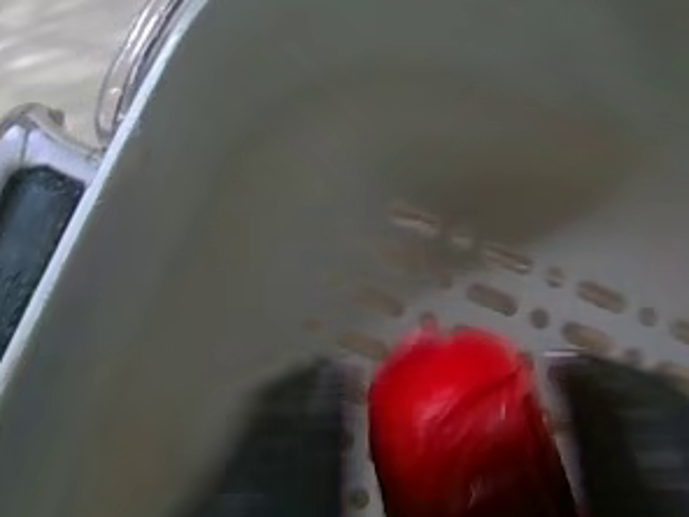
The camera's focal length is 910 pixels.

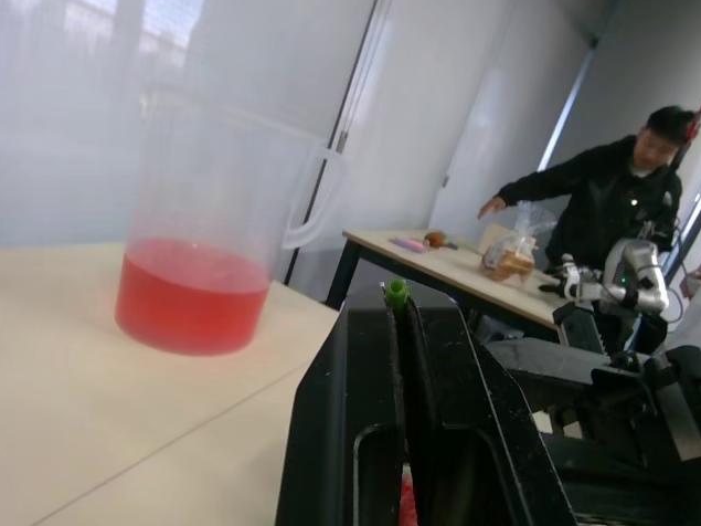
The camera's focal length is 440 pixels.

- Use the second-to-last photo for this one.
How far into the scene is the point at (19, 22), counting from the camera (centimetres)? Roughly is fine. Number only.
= 17
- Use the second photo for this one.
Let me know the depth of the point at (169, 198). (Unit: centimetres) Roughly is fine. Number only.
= 44
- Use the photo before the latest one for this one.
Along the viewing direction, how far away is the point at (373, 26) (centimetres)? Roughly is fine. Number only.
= 11
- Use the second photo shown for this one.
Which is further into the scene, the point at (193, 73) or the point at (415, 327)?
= point at (193, 73)
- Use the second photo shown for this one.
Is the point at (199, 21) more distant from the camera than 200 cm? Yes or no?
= no
